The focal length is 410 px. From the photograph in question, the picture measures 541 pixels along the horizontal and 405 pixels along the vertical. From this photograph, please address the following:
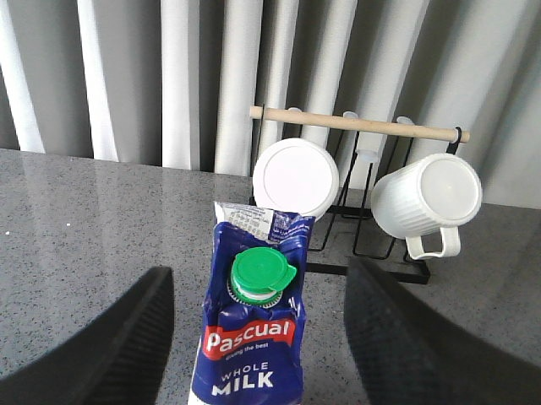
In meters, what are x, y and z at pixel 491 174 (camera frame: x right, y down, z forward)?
(0.362, -0.016, 0.685)

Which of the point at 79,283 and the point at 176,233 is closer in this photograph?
the point at 79,283

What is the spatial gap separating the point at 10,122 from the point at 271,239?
0.593 meters

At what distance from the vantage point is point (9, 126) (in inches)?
26.03

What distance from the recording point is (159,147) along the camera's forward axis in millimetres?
680

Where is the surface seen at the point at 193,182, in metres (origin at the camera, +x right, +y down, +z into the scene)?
(-0.119, -0.002, 0.633)

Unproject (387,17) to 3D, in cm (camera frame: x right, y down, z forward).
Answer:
(14.8, -21.2, 53.0)

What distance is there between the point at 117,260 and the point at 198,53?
0.290 m

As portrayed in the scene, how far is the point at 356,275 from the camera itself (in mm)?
108

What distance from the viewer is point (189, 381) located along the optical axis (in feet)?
1.207

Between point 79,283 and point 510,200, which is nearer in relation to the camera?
point 79,283

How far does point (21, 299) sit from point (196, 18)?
15.04 inches

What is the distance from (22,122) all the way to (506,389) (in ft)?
2.317

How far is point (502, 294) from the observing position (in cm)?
51.3

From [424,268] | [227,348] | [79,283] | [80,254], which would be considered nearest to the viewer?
[227,348]

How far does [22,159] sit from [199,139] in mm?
266

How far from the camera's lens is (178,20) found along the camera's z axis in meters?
0.531

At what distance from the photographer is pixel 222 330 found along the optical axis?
214mm

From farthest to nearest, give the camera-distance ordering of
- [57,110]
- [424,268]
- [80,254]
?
[57,110]
[424,268]
[80,254]

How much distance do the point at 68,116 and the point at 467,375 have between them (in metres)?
0.684

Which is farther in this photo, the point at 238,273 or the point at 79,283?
the point at 79,283

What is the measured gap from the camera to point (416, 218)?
0.424m

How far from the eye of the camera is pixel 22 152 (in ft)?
2.116
